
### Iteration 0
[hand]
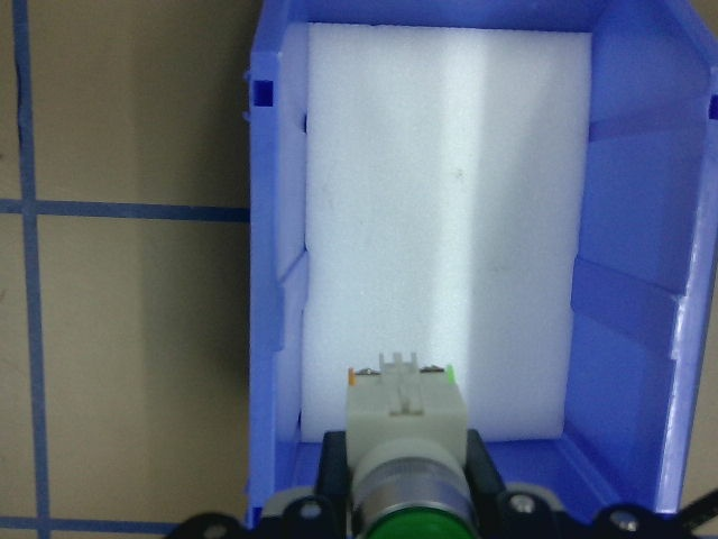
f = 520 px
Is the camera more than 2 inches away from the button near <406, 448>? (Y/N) Y.
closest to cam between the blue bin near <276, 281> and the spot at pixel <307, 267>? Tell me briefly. The closer one is the blue bin near <276, 281>.
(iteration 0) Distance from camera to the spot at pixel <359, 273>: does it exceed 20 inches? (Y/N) N.
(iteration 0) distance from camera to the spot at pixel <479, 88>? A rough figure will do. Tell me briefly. About 14 inches from the camera.

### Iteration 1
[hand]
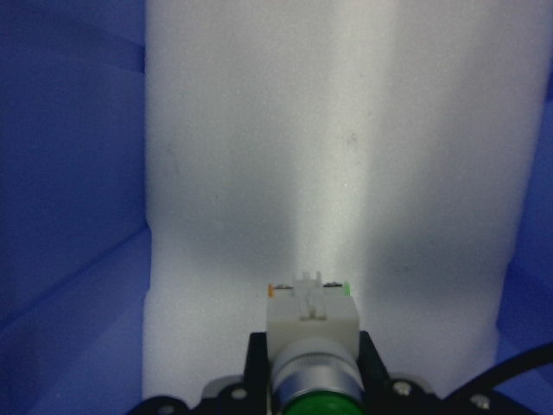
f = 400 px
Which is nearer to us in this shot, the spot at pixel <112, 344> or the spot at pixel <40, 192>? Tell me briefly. The spot at pixel <40, 192> is nearer.

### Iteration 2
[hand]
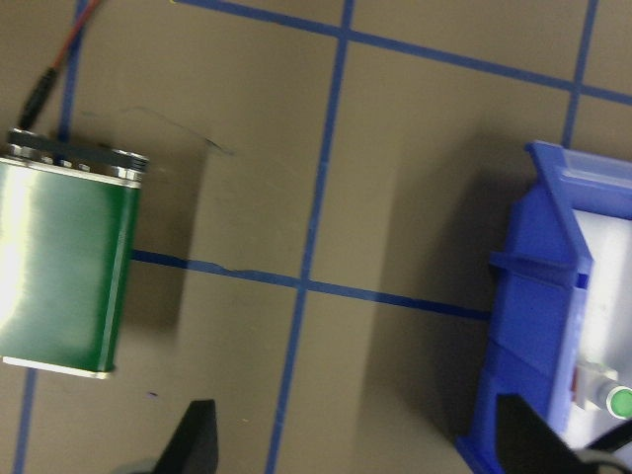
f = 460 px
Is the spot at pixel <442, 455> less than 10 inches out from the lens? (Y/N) N.
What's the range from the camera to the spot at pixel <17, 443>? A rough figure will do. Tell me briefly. 17 inches, roughly.
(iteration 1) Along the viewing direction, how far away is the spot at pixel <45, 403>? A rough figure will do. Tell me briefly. Estimated at 6 inches.
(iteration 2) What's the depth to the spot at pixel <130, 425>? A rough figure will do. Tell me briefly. That's 17 inches.
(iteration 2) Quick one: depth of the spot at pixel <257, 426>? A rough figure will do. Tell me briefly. It's about 18 inches away.
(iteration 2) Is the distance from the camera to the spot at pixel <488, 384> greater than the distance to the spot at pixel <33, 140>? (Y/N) Y.
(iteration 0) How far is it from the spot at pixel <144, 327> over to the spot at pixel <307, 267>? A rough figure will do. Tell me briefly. I'd say 5 inches.
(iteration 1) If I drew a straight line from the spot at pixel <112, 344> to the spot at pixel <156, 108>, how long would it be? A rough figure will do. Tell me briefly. Roughly 5 inches in a straight line.
